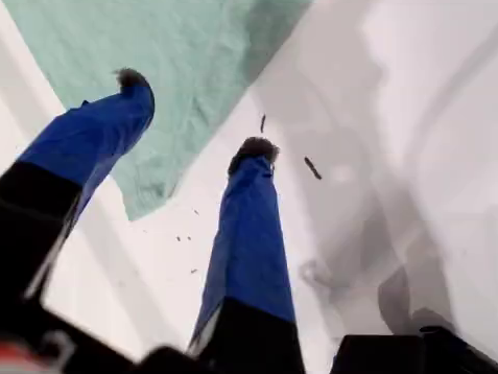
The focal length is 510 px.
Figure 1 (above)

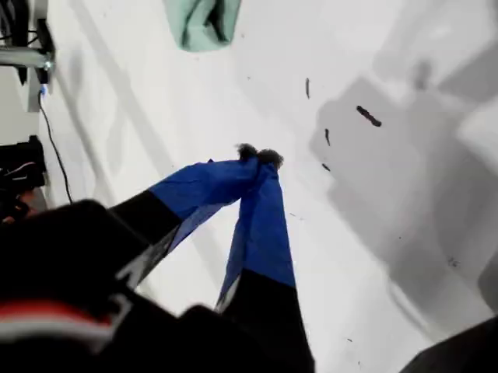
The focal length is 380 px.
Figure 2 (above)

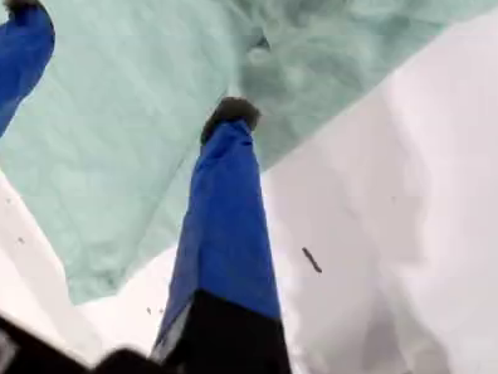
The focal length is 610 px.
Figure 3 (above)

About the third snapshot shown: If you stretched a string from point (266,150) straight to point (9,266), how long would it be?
~208 millimeters

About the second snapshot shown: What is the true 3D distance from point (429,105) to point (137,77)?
~276 millimeters

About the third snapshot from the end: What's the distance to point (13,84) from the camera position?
~373 millimeters

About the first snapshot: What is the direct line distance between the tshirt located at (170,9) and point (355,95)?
~124 millimeters

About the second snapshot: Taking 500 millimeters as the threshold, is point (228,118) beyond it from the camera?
Nope

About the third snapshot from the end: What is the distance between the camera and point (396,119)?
~277 millimeters

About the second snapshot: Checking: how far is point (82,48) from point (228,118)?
~283 millimeters

